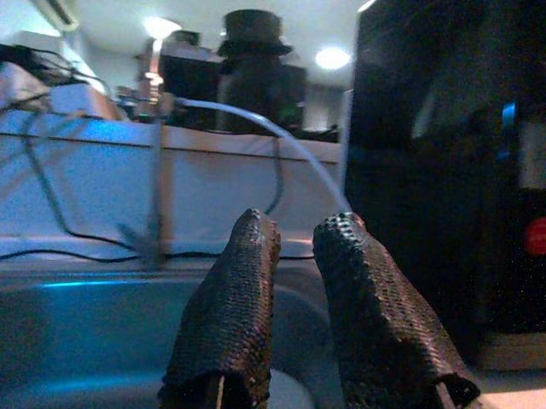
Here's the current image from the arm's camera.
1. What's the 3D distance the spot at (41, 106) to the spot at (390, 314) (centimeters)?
Roughly 58.8 centimeters in a straight line.
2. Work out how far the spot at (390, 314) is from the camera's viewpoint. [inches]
The spot at (390, 314) sits about 2.4 inches away.
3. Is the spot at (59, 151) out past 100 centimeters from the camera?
no
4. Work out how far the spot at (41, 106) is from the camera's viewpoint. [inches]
I'd estimate 19.6 inches.
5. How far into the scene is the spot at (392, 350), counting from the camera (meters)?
Somewhere near 0.058 meters.
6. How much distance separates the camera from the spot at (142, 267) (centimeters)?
52.9 centimeters.
